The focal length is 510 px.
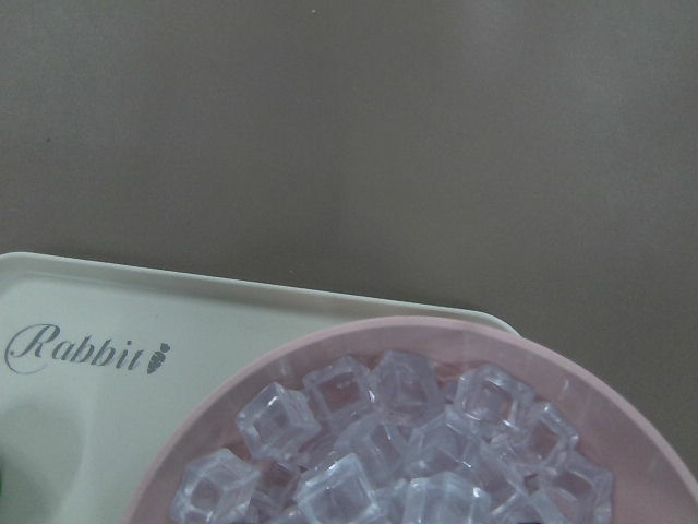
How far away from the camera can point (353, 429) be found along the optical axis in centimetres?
19.3

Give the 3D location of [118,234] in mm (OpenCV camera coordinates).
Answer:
(-132, -18, 290)

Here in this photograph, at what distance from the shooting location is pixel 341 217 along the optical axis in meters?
0.291

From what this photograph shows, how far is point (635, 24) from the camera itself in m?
0.318

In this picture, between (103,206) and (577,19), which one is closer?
(103,206)

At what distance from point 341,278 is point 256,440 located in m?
0.114

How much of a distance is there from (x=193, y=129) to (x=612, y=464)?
272 millimetres

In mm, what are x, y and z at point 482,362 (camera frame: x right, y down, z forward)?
(50, 36, 189)

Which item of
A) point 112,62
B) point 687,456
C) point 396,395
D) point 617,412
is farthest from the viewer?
point 112,62

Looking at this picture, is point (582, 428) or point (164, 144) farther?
point (164, 144)

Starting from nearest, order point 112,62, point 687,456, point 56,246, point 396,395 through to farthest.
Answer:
point 396,395
point 687,456
point 56,246
point 112,62

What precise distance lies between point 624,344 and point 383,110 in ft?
0.620

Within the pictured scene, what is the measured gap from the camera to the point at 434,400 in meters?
0.193

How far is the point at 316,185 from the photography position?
11.63 inches

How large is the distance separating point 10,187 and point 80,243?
0.191ft

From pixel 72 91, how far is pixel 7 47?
0.057m

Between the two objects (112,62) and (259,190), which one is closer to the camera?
(259,190)

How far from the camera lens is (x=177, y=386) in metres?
0.266

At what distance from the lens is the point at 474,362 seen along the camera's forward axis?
191 millimetres

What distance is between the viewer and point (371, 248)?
0.286m

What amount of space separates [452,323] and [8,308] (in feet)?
0.804

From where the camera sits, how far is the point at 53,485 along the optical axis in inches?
10.05

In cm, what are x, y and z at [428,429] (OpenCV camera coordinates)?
(3.0, 6.2, 19.1)
